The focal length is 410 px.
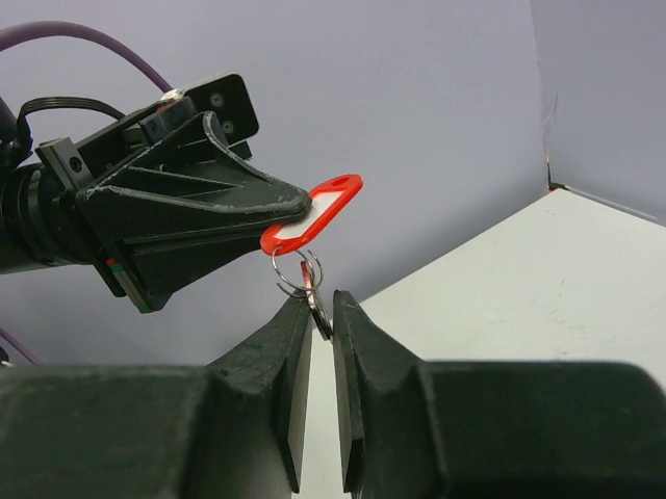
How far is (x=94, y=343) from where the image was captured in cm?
65.4

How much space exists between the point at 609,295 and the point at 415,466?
0.657 m

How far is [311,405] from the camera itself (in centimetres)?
60.4

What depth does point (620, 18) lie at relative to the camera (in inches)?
21.76

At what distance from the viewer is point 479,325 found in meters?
0.609

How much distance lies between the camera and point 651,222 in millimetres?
656

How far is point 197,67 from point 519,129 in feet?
1.894

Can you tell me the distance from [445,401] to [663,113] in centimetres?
73.0

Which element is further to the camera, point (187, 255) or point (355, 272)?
point (355, 272)

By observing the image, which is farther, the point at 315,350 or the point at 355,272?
the point at 355,272

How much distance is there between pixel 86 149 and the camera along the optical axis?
0.176 metres

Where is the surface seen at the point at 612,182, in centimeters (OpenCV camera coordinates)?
(49.0, -11.4, 70.5)

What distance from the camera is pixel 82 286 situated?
0.607 metres

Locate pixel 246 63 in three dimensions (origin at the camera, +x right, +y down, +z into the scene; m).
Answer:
(-0.115, -0.251, 0.555)

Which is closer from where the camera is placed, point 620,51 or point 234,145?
point 234,145

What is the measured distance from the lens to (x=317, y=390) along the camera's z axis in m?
0.623

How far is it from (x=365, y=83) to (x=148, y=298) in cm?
54.3

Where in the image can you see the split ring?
(291, 272)
